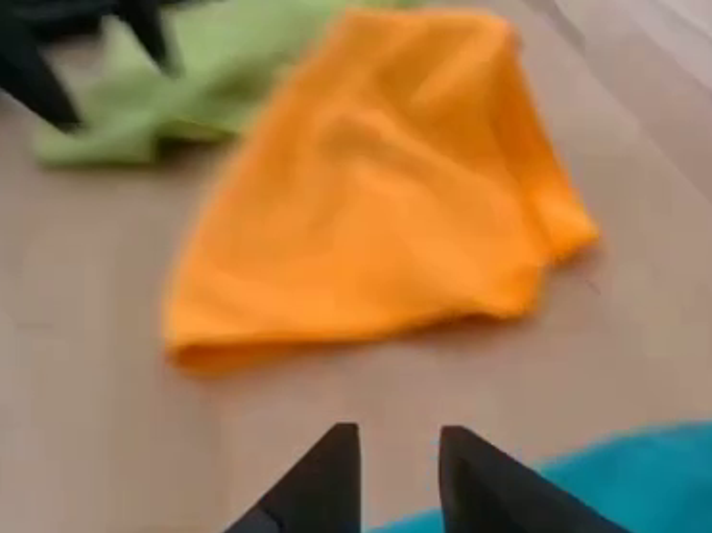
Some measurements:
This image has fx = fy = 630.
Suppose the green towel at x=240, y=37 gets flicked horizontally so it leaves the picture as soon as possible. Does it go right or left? left
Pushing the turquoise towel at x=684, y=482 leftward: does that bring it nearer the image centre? yes
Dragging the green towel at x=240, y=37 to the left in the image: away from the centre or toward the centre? away from the centre
